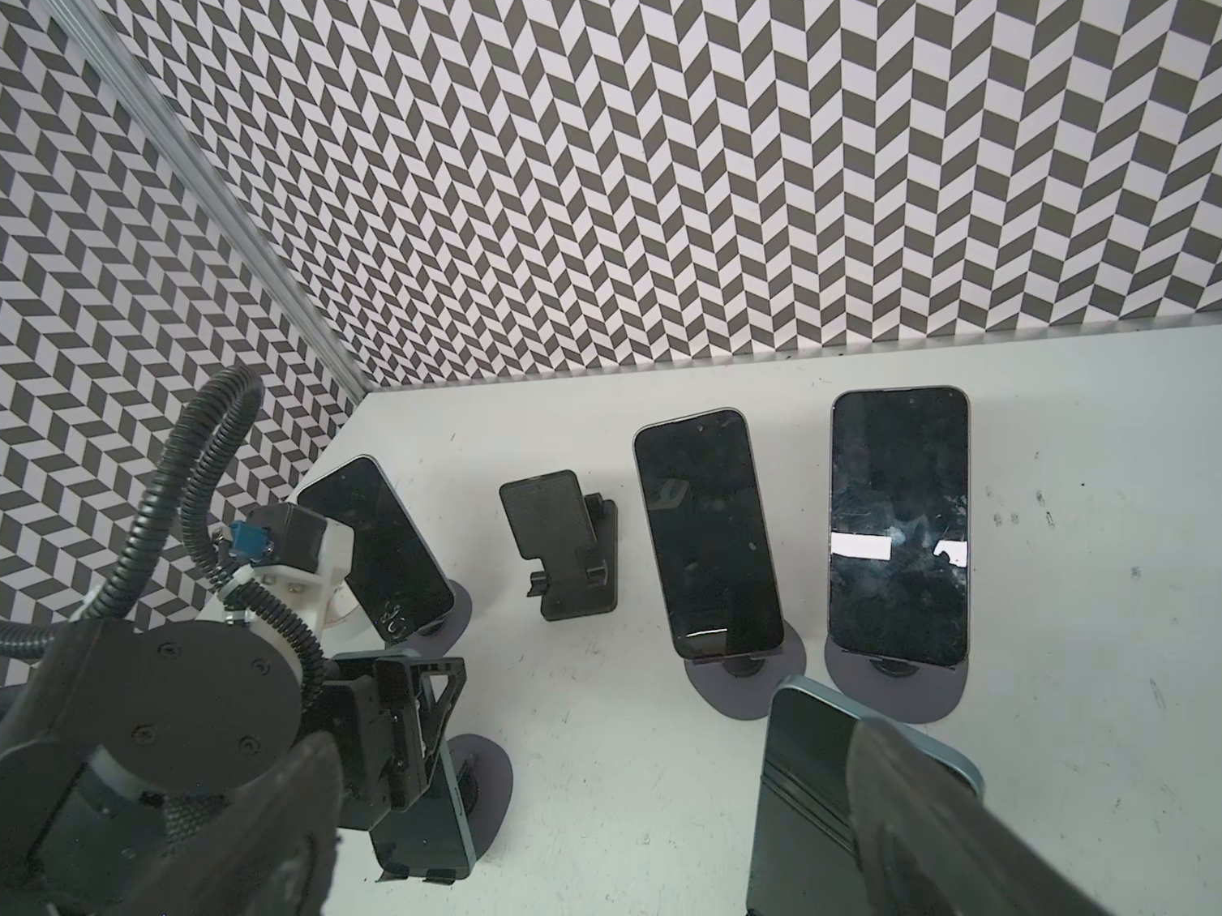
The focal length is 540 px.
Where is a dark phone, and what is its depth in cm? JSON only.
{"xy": [399, 583], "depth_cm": 45.7}
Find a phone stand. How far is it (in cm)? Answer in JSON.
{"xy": [560, 525], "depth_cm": 44.4}
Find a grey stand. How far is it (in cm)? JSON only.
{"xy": [918, 698], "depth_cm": 34.2}
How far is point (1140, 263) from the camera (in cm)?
44.4
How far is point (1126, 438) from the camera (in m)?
0.405
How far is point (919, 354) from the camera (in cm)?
51.8
